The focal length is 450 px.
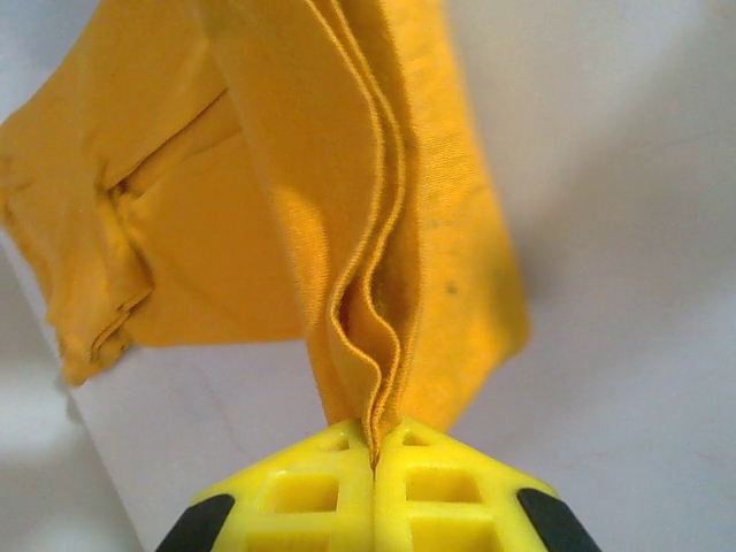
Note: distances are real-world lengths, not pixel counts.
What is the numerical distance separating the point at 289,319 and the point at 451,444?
0.196 metres

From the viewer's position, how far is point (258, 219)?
9.87 inches

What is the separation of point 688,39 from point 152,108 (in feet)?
0.868

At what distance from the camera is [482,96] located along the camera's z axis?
0.564 ft

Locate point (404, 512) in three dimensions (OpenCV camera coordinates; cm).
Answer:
(0.5, 3.1, 5.9)

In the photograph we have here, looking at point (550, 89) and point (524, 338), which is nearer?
point (550, 89)

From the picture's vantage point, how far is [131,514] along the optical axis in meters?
0.537

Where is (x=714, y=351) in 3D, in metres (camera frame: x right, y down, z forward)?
(0.120, 0.026, 0.155)

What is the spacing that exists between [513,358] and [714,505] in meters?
0.089

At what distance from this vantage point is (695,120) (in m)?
0.140

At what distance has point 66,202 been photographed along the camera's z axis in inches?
14.05

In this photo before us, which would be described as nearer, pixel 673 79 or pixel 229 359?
pixel 673 79

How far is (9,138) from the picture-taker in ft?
1.242

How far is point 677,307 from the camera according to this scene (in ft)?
0.516

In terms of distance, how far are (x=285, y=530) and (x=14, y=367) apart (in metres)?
0.595

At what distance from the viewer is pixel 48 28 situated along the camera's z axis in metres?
0.320

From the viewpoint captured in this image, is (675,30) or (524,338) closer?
(675,30)
